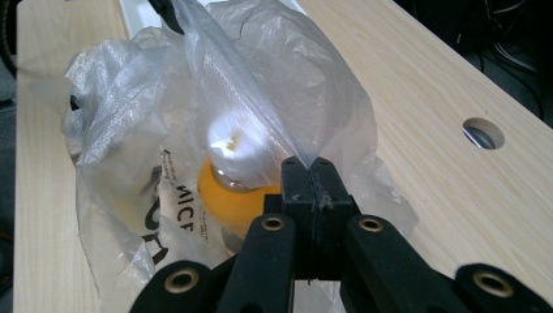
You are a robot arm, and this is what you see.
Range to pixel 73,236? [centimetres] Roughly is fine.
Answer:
27 centimetres
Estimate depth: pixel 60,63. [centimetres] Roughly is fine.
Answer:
41 centimetres
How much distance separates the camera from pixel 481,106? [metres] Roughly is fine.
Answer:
0.38 metres
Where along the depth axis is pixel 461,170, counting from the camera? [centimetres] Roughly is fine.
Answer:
32 centimetres
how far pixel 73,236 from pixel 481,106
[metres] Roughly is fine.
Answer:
0.51 metres
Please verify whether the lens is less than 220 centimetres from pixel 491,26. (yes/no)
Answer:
Yes
